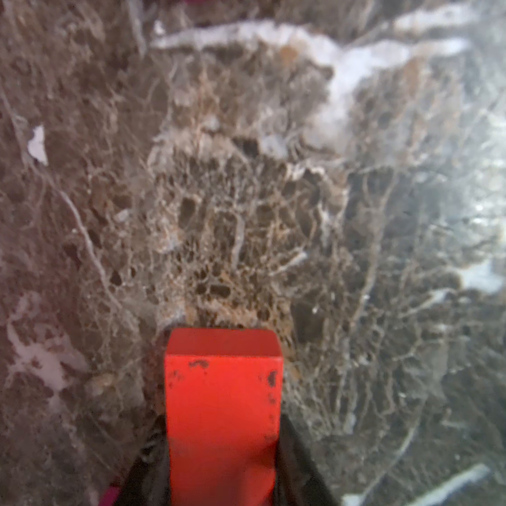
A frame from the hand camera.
Query: how far to the red block at pixel (223, 408) from the fingertips
[millimetres] Leave out the unit.
Result: 22
